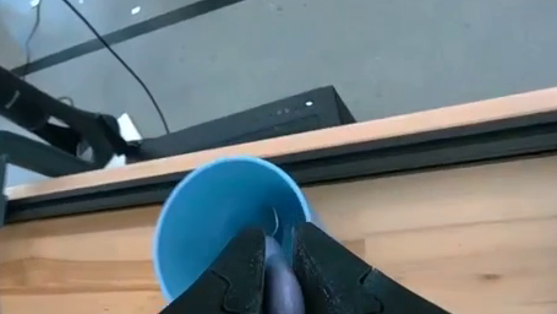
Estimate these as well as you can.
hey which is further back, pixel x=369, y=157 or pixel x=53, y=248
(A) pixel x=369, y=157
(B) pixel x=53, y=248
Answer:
B
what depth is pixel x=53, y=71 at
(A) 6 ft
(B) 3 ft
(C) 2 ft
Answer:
A
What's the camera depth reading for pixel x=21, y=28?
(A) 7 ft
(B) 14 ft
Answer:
A
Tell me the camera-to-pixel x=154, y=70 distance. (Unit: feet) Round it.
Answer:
5 ft
